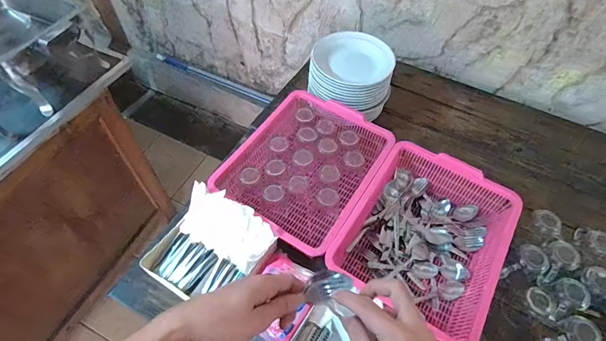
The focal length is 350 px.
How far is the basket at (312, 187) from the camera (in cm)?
87.6
